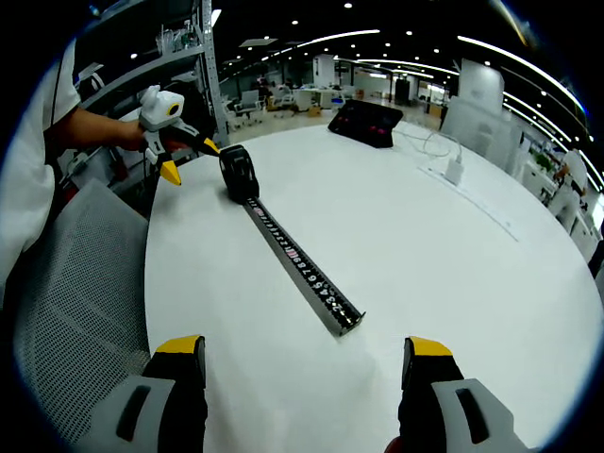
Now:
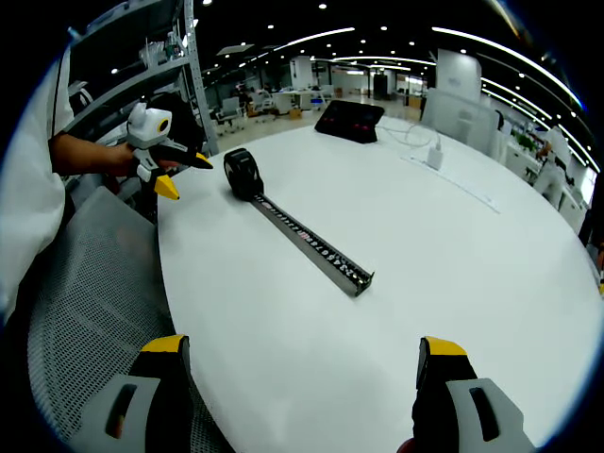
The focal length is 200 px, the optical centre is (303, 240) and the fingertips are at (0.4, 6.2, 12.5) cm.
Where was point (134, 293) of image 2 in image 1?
[118, 292]
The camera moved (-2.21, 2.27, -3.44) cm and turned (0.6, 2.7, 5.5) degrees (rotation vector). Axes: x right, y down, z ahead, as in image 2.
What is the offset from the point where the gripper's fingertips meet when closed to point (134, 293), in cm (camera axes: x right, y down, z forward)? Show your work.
Match in image 1: (118, 292)
Lens distortion: too large to triangulate
Estimated depth: about 18.9 cm
Right of the camera: about -22.5 cm
Down from the camera: about 7.1 cm
Offset = (right, down, depth) - fingertips = (-22.5, 7.1, 18.9) - (0.4, 6.2, 12.5) = (-22.9, 0.9, 6.4) cm
Would closing now pinch that exact spot? no
